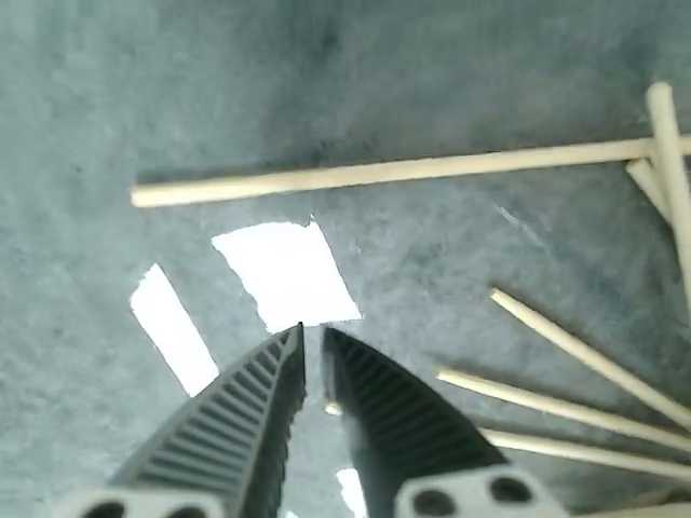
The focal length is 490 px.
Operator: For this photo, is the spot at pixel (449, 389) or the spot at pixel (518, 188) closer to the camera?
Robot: the spot at pixel (518, 188)
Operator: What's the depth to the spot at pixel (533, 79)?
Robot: 14.3 cm
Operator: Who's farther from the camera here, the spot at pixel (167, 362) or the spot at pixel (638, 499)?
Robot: the spot at pixel (638, 499)
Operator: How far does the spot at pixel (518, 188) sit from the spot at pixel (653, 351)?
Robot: 9.0 cm
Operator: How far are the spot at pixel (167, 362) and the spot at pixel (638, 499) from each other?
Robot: 21.5 cm
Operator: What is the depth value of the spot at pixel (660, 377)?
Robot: 19.2 cm
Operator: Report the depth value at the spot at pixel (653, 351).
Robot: 18.7 cm
